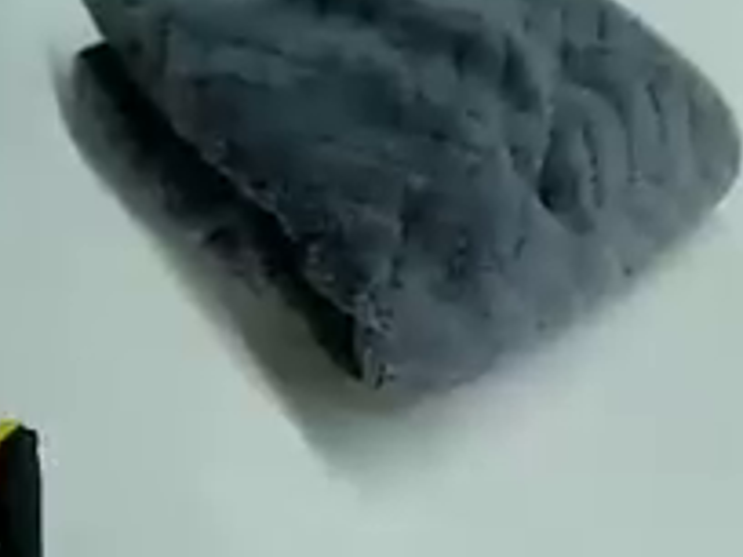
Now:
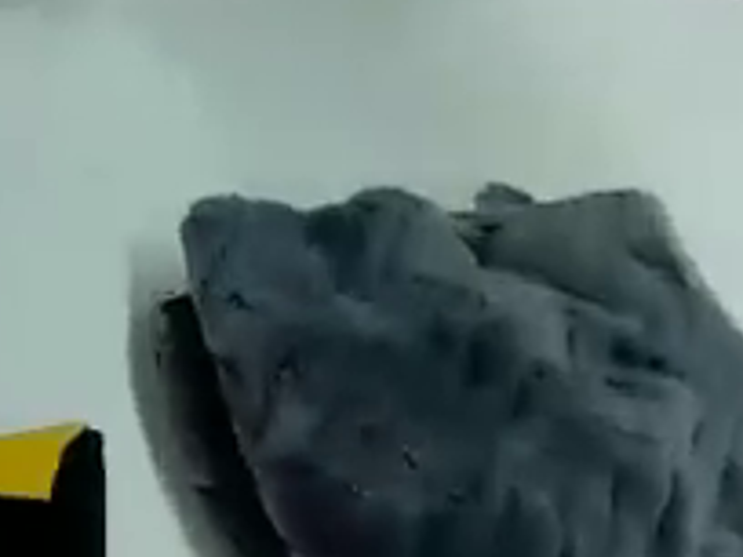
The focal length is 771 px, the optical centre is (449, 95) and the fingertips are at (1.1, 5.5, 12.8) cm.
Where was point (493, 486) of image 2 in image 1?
[347, 55]
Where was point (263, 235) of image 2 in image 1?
out of view
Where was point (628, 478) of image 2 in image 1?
[467, 48]
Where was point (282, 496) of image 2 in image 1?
[184, 109]
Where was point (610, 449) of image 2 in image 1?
[445, 28]
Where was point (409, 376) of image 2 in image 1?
[269, 10]
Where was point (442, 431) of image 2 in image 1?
[301, 35]
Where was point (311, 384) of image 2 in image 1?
[192, 26]
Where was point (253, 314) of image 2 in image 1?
[142, 6]
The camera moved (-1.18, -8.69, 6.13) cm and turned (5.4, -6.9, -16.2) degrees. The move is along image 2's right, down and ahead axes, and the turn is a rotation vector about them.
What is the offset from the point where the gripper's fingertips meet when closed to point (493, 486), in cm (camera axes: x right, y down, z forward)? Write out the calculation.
Match in image 1: (347, 55)
Lens distortion: too large to triangulate
Depth by eye ≈ 16.3 cm
Right of the camera ≈ 1.0 cm
Down from the camera ≈ 9.1 cm
Offset = (right, down, depth) − fingertips = (1.0, 9.1, 16.3) − (1.1, 5.5, 12.8) = (-0.1, 3.6, 3.5) cm
Between the fingers? no
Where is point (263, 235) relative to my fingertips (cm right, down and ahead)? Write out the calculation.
Match in image 1: out of view, so can't triangulate
Depth by eye ≈ 21.9 cm
Right of the camera ≈ -5.4 cm
Down from the camera ≈ 4.1 cm
Offset = (right, down, depth) − fingertips = (-5.4, 4.1, 21.9) − (1.1, 5.5, 12.8) = (-6.5, -1.4, 9.1) cm
Between the fingers? no
